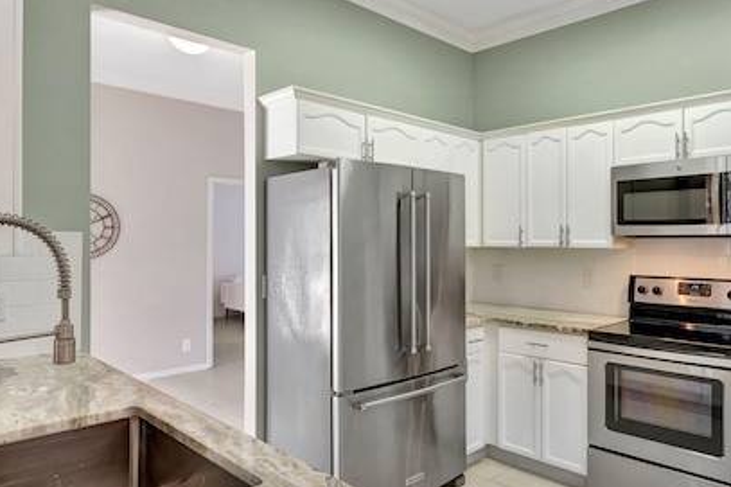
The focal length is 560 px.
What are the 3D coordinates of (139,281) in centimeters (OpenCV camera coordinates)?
(-215, 36, 565)

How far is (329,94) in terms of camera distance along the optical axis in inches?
125

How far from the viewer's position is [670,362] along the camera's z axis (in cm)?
257

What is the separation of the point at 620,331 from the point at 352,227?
60.3 inches

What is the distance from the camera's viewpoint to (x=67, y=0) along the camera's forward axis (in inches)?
94.6

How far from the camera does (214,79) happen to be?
549cm

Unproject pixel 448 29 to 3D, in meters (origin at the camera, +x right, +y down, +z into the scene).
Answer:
(0.60, -1.54, 3.97)

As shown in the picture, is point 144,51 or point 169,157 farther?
point 169,157

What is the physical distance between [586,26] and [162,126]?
4.13 meters

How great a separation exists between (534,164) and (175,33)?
2156mm

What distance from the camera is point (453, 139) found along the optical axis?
361 cm

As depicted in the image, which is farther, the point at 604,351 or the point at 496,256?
the point at 496,256

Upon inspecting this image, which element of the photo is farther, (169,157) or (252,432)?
(169,157)

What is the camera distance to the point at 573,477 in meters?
3.05

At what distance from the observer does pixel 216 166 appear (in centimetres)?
622

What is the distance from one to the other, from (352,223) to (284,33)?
1236mm

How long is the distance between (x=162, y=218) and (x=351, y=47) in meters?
3.21

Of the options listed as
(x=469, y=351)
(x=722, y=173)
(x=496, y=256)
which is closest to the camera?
(x=722, y=173)

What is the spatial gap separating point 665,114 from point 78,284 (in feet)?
9.71

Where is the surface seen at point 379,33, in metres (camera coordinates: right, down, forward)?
(0.10, -1.36, 3.62)

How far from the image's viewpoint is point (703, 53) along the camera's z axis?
301 centimetres

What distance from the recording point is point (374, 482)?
2731 millimetres

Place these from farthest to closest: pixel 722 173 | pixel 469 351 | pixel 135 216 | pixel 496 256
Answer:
pixel 135 216 > pixel 496 256 > pixel 469 351 > pixel 722 173
